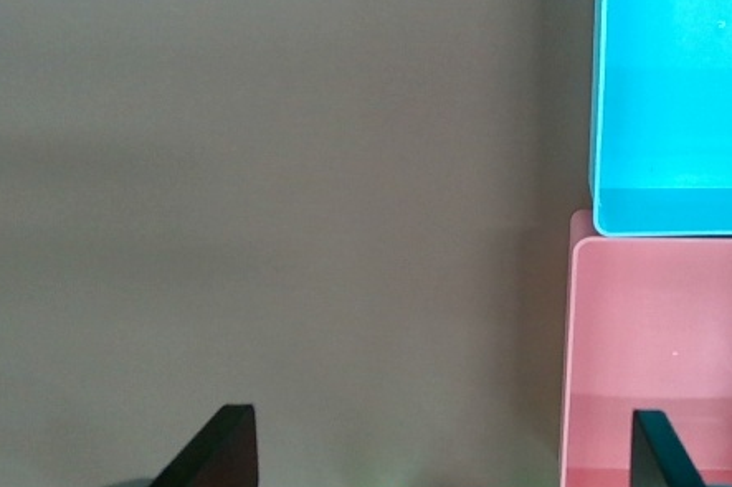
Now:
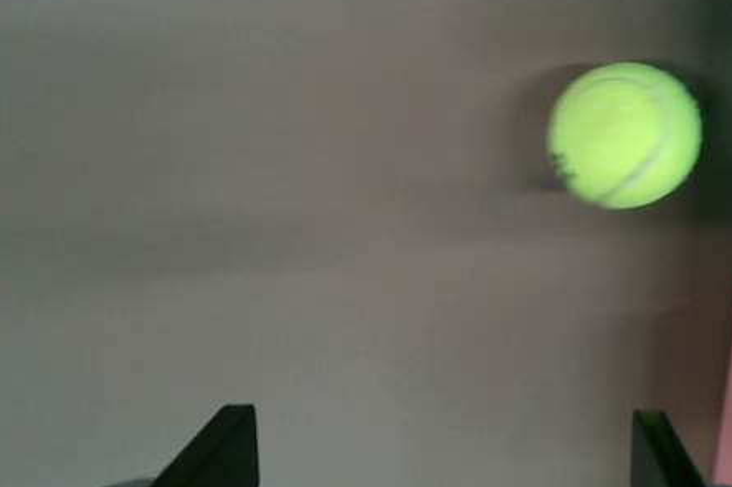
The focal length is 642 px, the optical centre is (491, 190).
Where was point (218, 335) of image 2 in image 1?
[259, 216]
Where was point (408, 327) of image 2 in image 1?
[369, 223]
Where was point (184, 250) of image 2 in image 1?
[248, 159]
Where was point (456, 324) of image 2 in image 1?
[397, 224]
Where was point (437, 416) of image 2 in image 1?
[382, 289]
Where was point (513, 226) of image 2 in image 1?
[432, 163]
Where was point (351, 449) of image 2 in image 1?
[327, 307]
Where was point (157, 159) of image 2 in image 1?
[243, 105]
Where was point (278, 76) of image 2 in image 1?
[312, 65]
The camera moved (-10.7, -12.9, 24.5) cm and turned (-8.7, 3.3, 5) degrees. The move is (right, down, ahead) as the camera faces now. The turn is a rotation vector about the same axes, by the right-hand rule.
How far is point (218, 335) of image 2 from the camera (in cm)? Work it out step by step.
Same point in image 1: (259, 216)
Lens distortion: small
With the camera's turn undone = (259, 216) rotated by (8.7, -3.3, -5) degrees = (214, 140)
Parallax in y = 140 − 335 = -195 px
Pixels from centre = 140 − 190 = -50 px
Depth = (focal length × move down − pixels from centre × move ahead) / parallax = (642 × (-12.9) − (-50) × 24.5) / (-195) = (-8281.8 − (-1225)) / (-195) = -7056.8 / (-195) = 36.2 cm
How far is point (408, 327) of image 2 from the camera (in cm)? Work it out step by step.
Same point in image 1: (369, 223)
Lens distortion: small
With the camera's turn undone = (369, 223) rotated by (8.7, -3.3, -5) degrees = (329, 138)
Parallax in y = 138 − 327 = -189 px
Pixels from centre = 138 − 190 = -52 px
Depth = (focal length × move down − pixels from centre × move ahead) / parallax = (642 × (-12.9) − (-52) × 24.5) / (-189) = (-8281.8 − (-1274)) / (-189) = -7007.8 / (-189) = 37.1 cm
